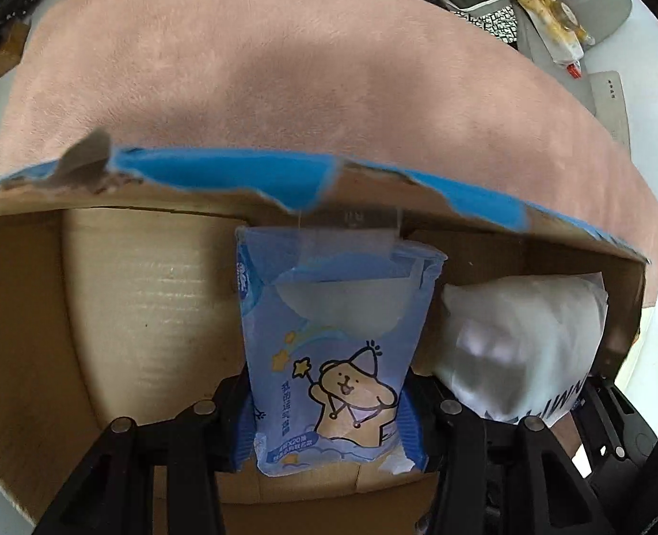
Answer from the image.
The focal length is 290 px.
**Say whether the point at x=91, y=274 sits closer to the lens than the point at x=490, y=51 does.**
Yes

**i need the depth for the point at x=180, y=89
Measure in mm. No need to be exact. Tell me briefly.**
Roughly 115 millimetres.

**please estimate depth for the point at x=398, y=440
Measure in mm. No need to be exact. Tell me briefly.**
About 107 millimetres.

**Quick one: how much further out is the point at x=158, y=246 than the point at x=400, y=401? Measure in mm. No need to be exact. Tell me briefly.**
Roughly 27 millimetres.

